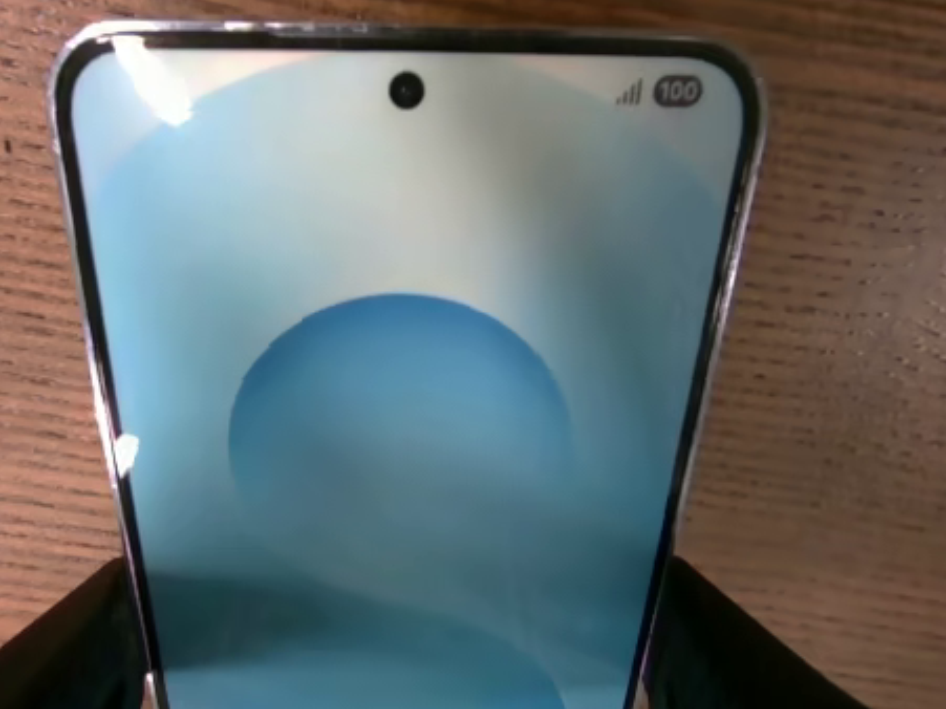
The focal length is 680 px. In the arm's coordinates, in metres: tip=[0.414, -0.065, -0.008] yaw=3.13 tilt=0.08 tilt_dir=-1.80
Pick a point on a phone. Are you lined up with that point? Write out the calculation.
Phone: pixel (405, 219)
Where the gripper would land: (397, 597)
Offset right in the image: about 0.000 m
Offset up in the image: about 0.055 m
Image right, in the arm's axes = (cos(yaw), sin(yaw)) = (cos(3.13), sin(3.13)) = (-1.000, 0.012)
Image up, in the arm's axes = (-sin(yaw), cos(yaw)) = (-0.012, -1.000)
Move = offset right * image right + offset up * image up = 0.000 * (-1.000, 0.012) + 0.055 * (-0.012, -1.000) = (-0.001, -0.055) m
Target = tip + move = (0.414, -0.065) + (-0.001, -0.055) = (0.413, -0.120) m
Distance to move = sqrt((-0.001)^2 + (-0.055)^2) = 0.055 m
Lined up (within 0.02 m)? 0.055 >= 0.02, so no
